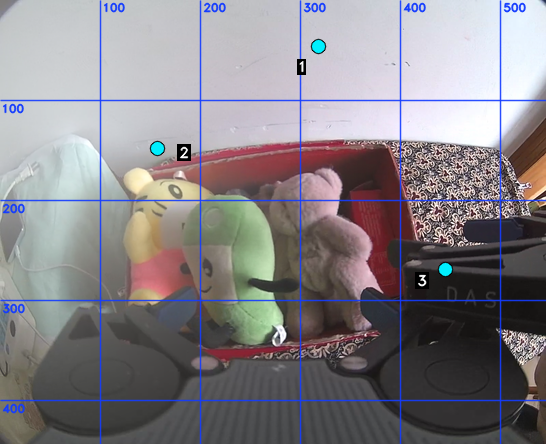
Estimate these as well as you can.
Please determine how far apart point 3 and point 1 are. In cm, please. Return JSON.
{"value_cm": 30.3}
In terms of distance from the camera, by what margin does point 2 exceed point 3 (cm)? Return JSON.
{"value_cm": 33.3}
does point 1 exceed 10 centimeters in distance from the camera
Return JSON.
{"value": true}
